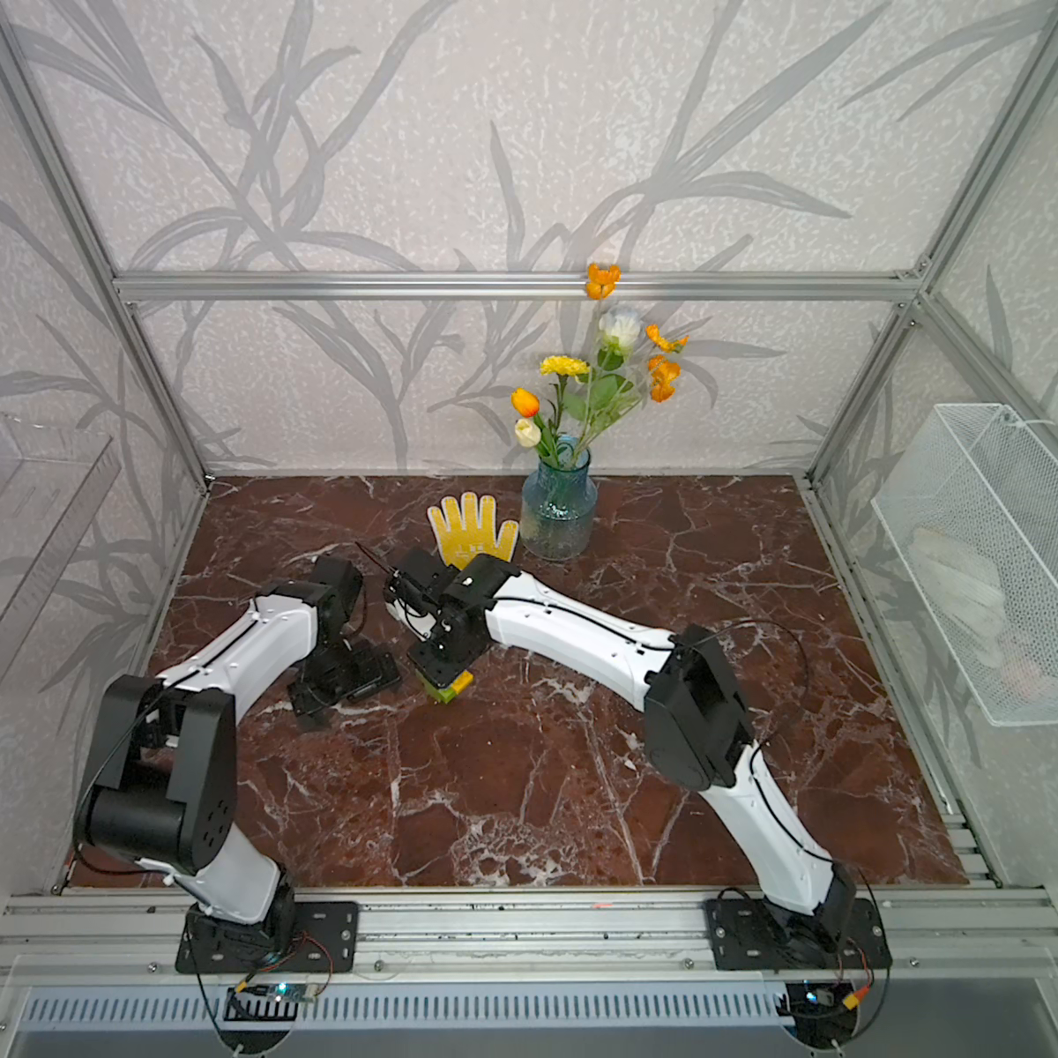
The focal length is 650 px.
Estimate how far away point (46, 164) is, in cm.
81.1
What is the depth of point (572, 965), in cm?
74.5
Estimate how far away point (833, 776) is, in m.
0.878
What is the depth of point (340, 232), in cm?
92.2
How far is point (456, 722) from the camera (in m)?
0.924
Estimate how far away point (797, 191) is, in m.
0.886
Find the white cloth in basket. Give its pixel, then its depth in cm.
(965, 585), 78.9 cm
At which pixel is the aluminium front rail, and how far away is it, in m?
(949, 937), 0.768 m
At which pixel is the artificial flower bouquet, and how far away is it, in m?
(588, 401), 0.968 m
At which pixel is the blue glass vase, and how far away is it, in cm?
(560, 496), 105.6 cm
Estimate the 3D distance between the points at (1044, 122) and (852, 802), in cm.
86.9
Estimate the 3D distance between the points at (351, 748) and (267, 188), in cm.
77.2
